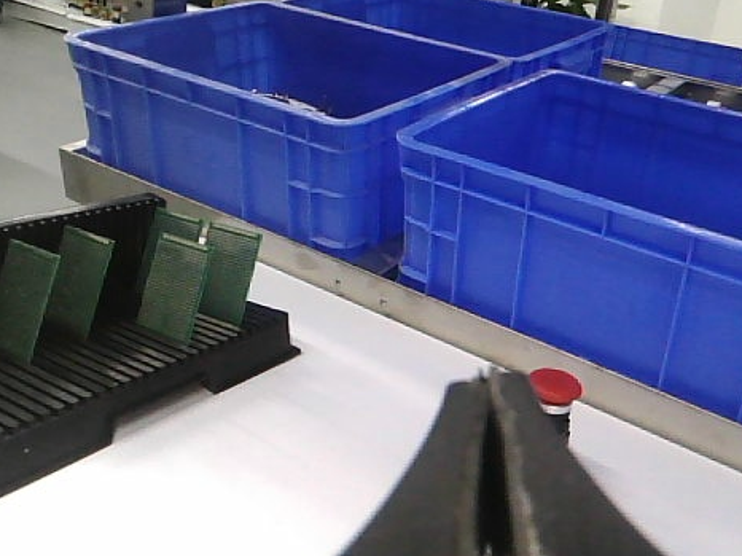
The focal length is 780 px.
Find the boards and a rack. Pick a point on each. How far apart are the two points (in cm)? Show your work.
Boards: pixel (179, 284), depth: about 60.4 cm
Rack: pixel (67, 407), depth: about 50.1 cm
Gap across the image: about 7.6 cm
Depth gap = 60.4 - 50.1 = 10.3 cm
Total distance = sqrt(gap across the image^2 + depth gap^2) = sqrt(7.6^2 + 10.3^2) = 12.8 cm
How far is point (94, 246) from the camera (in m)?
0.605
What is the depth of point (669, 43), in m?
2.113
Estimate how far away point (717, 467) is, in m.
0.611
